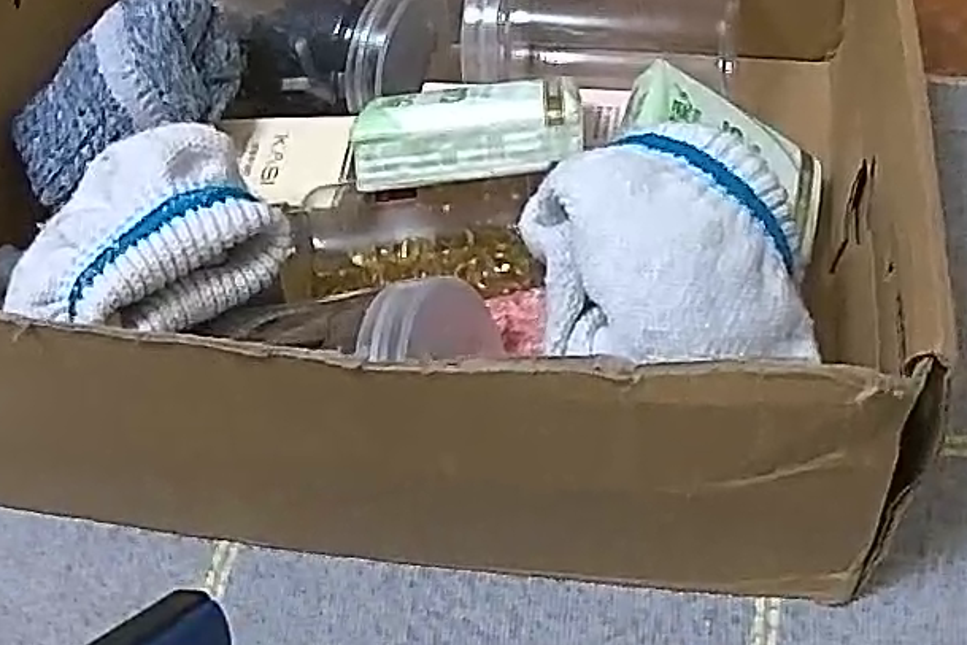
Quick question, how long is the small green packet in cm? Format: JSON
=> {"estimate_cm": 6.5}
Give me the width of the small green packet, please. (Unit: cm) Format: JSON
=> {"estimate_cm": 2.8}
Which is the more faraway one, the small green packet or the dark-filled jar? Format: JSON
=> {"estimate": "dark-filled jar"}
